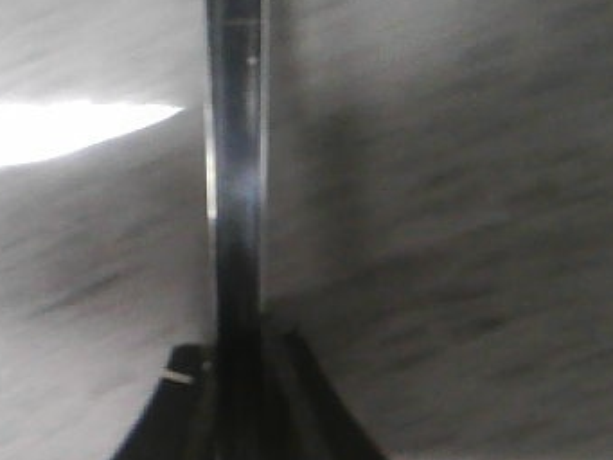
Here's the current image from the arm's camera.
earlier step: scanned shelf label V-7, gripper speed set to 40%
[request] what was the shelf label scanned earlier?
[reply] V-7
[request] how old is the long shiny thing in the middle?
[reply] can't tell from the photo
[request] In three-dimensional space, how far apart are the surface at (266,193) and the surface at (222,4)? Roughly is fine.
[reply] 3 cm
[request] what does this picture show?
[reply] a blurry close-up of a slim, dark shiny object between dark gripper fingers, over a streaky grey surface.
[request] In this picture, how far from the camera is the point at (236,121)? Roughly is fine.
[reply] 12 cm
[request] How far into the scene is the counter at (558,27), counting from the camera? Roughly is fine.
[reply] 11 cm
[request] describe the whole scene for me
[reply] a long, narrow, dark shiny object runs from the top of the view down to dark gripper fingers at the bottom. behind it is a blurry grey surface with darker streaks, and there's a bright white patch on the left.
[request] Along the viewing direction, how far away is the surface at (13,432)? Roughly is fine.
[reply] 14 cm
